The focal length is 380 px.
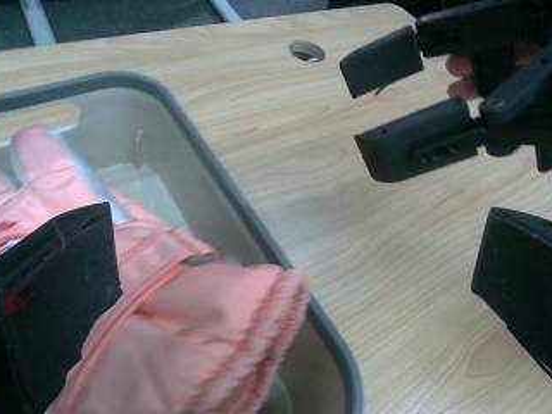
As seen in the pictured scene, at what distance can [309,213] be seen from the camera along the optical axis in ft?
1.105

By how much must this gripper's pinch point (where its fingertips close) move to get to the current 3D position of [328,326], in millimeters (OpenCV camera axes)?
(21, 51, 70)

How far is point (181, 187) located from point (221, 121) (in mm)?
126

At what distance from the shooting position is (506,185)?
418 millimetres

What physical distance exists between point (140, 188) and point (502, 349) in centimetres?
31.8

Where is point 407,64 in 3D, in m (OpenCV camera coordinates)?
(0.072, -0.077, 0.206)

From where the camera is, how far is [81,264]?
7.4 cm

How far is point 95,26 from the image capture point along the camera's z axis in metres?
1.399

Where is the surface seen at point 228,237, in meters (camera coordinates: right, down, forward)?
(-0.031, 0.019, 0.241)

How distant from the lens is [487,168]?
429mm

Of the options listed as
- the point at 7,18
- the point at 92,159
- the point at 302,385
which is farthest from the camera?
the point at 7,18

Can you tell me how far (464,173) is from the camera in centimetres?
41.6

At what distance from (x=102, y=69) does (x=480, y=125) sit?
381 mm

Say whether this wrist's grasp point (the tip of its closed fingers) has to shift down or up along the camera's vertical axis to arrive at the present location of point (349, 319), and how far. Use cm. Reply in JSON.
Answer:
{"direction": "down", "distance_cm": 7.8}

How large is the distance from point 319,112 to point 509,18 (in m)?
0.259

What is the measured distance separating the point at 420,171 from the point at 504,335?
23.5 centimetres

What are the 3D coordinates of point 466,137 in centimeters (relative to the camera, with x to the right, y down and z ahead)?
(6.8, -2.5, 13.7)

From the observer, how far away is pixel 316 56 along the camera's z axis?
49.3cm

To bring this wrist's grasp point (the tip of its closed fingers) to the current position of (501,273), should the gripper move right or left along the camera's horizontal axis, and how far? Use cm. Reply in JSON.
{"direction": "right", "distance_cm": 4.5}

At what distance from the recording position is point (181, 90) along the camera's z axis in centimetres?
39.8

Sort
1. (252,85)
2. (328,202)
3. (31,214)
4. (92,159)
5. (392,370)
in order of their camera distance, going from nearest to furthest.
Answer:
(31,214) → (392,370) → (92,159) → (328,202) → (252,85)

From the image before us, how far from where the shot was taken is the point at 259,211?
1.072 ft

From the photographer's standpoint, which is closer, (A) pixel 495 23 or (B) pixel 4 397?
(B) pixel 4 397

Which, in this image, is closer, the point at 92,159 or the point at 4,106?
the point at 4,106

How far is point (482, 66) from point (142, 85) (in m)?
0.212

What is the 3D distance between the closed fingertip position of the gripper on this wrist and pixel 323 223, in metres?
0.223

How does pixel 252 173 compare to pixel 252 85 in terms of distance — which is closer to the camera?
pixel 252 173
